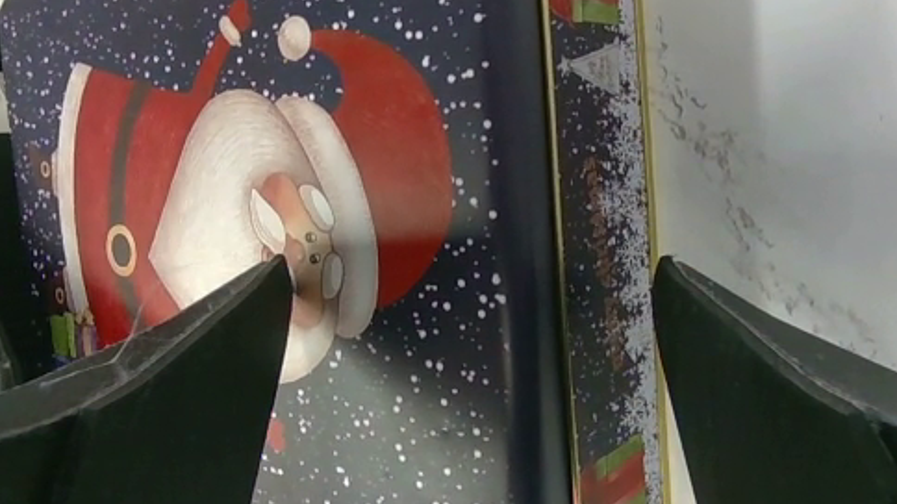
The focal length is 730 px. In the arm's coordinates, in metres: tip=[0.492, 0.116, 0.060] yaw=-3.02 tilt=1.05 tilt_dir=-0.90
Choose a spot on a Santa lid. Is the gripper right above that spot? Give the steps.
Santa lid: at (384, 160)
Going straight down, the gripper lands at: (469, 280)
Offset right in the image ~ -0.005 m
Offset up in the image ~ 0.025 m
Image right, in the arm's axes = (cos(yaw), sin(yaw)) = (cos(-3.02), sin(-3.02)) = (-0.993, -0.121)
Image up, in the arm's axes = (-sin(yaw), cos(yaw)) = (0.121, -0.993)
Move = offset right * image right + offset up * image up = -0.005 * (-0.993, -0.121) + 0.025 * (0.121, -0.993) = (0.008, -0.024) m
New position = tip + move = (0.492, 0.116) + (0.008, -0.024) = (0.500, 0.092) m
Distance to move = sqrt(0.008**2 + (-0.024)**2) = 0.025 m
Lined up (within 0.02 m)? 0.025 >= 0.02, so no
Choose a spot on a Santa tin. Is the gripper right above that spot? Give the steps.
Santa tin: at (367, 80)
Going straight down, the gripper lands at: (469, 280)
Offset right in the image ~ -0.007 m
Offset up in the image ~ 0.039 m
Image right, in the arm's axes = (cos(yaw), sin(yaw)) = (cos(-3.02), sin(-3.02)) = (-0.993, -0.121)
Image up, in the arm's axes = (-sin(yaw), cos(yaw)) = (0.121, -0.993)
Move = offset right * image right + offset up * image up = -0.007 * (-0.993, -0.121) + 0.039 * (0.121, -0.993) = (0.012, -0.038) m
New position = tip + move = (0.492, 0.116) + (0.012, -0.038) = (0.504, 0.078) m
Distance to move = sqrt(0.012**2 + (-0.038)**2) = 0.040 m
Lined up (within 0.02 m)? 0.040 >= 0.02, so no
